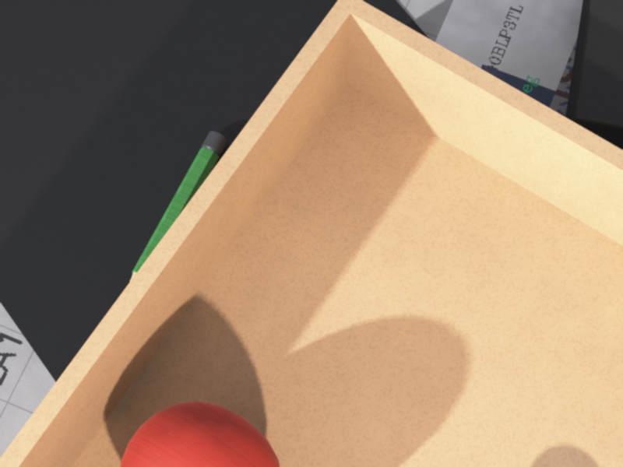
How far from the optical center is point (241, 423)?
0.550m

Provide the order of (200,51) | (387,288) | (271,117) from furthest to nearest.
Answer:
(200,51)
(387,288)
(271,117)

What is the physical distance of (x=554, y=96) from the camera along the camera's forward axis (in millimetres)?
661

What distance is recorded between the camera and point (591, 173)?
0.586m

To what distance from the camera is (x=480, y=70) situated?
58.2 cm

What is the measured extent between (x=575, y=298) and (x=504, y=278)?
3.4 centimetres

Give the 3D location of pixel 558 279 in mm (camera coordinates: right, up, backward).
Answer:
(117, -22, -625)

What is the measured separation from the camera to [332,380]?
0.610 metres

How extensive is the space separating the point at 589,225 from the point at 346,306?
4.86 inches

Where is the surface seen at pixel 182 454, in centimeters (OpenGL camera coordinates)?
(-5.2, -8.9, -53.1)

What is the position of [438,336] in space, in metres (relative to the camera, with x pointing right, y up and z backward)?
(0.060, -0.048, -0.616)

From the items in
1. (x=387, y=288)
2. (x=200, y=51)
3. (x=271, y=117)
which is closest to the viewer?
(x=271, y=117)

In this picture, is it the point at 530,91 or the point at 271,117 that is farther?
the point at 530,91

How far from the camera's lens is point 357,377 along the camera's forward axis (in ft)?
2.002

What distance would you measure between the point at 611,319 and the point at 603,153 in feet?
0.299

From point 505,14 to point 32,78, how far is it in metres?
0.243

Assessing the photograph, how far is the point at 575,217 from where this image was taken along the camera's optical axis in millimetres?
635

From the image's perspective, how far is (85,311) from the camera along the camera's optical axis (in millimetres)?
625

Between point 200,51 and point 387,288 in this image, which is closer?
point 387,288

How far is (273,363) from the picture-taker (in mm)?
613

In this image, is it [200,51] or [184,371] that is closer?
[184,371]

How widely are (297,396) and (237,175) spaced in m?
0.109

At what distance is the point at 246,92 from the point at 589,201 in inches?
7.03
